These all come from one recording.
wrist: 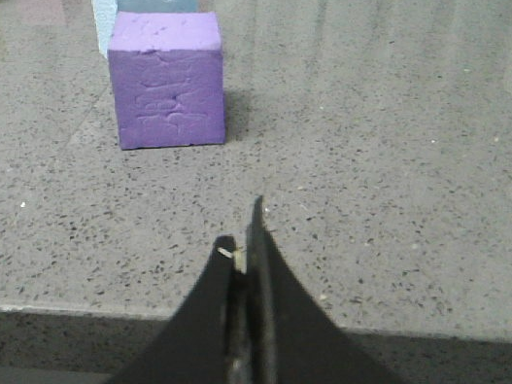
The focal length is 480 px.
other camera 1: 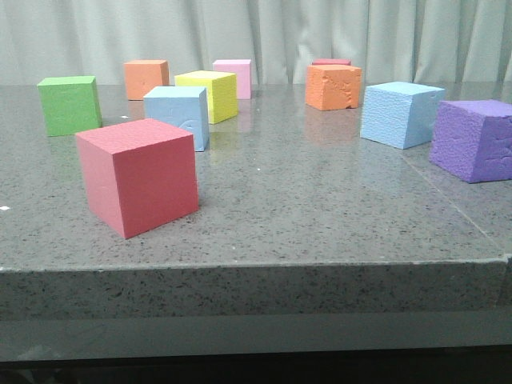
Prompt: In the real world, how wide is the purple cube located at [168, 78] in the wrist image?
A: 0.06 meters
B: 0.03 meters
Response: A

